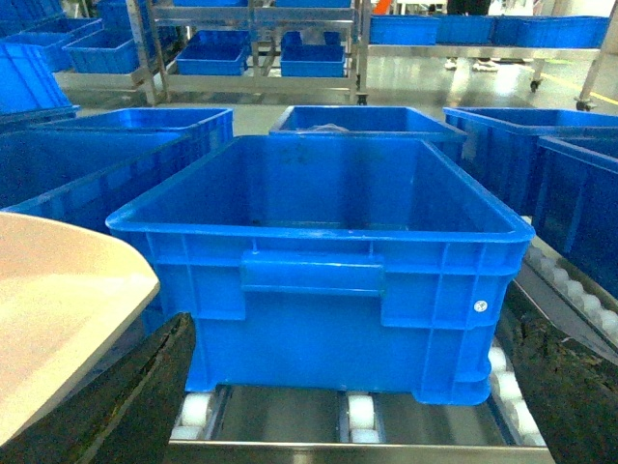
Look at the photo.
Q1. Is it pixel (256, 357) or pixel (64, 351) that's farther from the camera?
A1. Pixel (256, 357)

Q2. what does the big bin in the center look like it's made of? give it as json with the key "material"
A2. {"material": "plastic"}

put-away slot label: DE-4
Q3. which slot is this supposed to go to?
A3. slot DE-4

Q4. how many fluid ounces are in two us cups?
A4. two us cups is 16 us fluid ounces.

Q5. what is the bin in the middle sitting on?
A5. a rack with small white rollers

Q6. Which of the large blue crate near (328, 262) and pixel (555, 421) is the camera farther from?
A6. The large blue crate near (328, 262)

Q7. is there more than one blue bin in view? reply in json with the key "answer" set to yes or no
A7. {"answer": "yes"}

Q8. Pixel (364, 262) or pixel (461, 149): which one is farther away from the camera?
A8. Pixel (461, 149)

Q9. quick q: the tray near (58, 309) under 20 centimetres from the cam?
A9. Nope

